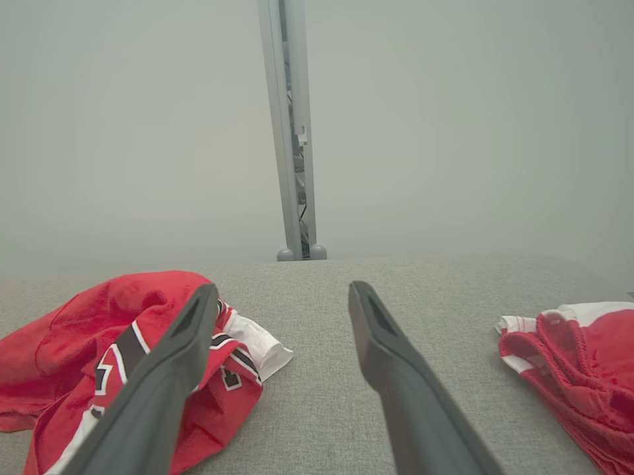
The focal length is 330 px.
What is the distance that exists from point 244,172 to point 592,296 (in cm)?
58.5

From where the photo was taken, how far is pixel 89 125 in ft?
2.071

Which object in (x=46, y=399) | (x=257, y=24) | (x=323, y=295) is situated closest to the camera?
(x=46, y=399)

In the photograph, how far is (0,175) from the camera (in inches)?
26.15

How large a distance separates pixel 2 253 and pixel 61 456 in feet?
2.953

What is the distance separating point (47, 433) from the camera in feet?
0.553

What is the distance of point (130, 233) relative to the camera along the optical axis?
0.735m

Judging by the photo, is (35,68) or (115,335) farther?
(35,68)

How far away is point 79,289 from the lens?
0.407 m

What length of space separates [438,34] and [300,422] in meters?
0.643

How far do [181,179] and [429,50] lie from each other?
1.739 ft

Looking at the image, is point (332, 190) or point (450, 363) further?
point (332, 190)

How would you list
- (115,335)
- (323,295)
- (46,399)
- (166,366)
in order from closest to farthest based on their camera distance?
(166,366) → (115,335) → (46,399) → (323,295)

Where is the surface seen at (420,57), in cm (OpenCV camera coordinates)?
(17.8, -31.3, 61.3)

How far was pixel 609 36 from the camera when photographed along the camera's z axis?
1.969ft

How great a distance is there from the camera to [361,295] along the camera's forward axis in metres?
0.098

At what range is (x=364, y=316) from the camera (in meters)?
0.090

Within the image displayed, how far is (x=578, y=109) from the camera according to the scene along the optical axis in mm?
651

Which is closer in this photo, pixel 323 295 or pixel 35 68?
pixel 323 295

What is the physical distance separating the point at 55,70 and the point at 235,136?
36.4 cm

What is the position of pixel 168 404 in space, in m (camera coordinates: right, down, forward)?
(-0.031, 0.035, 0.062)

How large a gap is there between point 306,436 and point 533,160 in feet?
2.301

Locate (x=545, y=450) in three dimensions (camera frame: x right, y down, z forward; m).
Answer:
(0.146, 0.136, 0.208)
